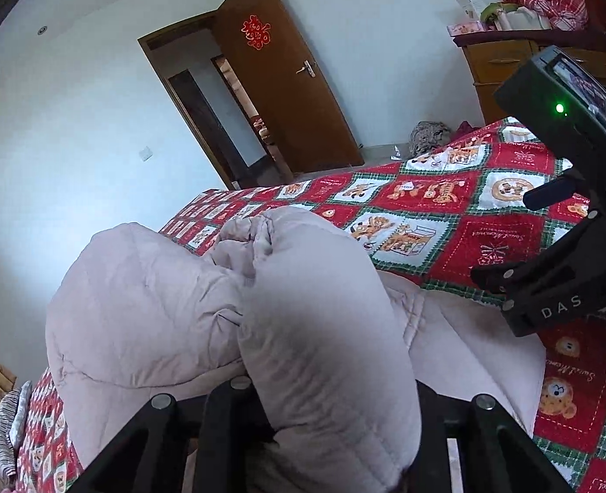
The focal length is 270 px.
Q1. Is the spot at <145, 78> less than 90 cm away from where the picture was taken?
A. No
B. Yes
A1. A.

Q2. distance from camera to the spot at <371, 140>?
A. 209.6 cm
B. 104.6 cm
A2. A.

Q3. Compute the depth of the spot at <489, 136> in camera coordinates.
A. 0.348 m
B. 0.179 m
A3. A.

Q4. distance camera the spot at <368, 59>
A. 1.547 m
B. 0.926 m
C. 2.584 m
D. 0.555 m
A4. A.

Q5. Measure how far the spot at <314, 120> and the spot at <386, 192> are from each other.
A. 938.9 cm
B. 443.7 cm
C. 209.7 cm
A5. C.

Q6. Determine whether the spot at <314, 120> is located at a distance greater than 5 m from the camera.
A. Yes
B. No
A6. B.

